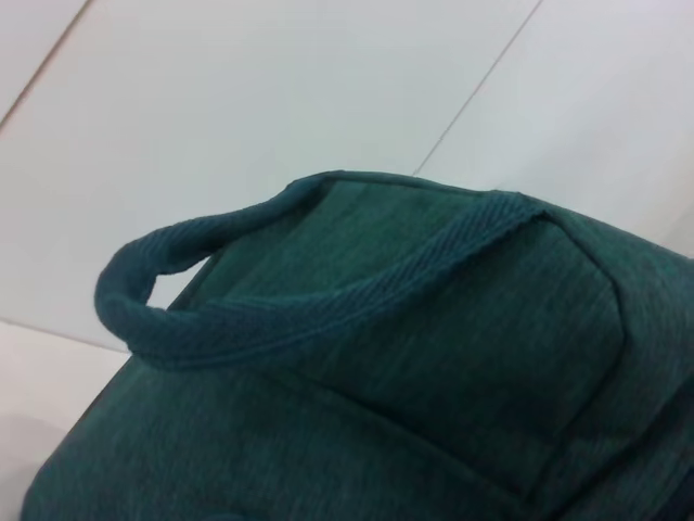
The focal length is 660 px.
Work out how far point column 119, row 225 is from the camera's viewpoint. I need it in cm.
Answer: 46.6 cm
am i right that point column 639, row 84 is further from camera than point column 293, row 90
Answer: yes
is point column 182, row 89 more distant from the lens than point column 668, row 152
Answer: no
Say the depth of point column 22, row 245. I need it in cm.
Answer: 42.3 cm
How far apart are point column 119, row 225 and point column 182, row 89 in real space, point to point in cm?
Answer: 10.5 cm
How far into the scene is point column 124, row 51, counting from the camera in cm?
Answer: 40.0 cm
